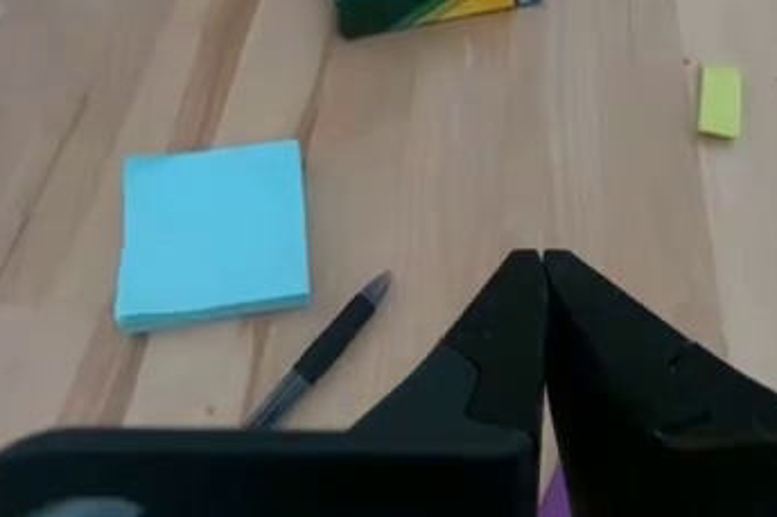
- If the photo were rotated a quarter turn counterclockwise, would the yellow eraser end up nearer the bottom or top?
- top
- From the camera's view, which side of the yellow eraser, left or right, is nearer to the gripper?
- left
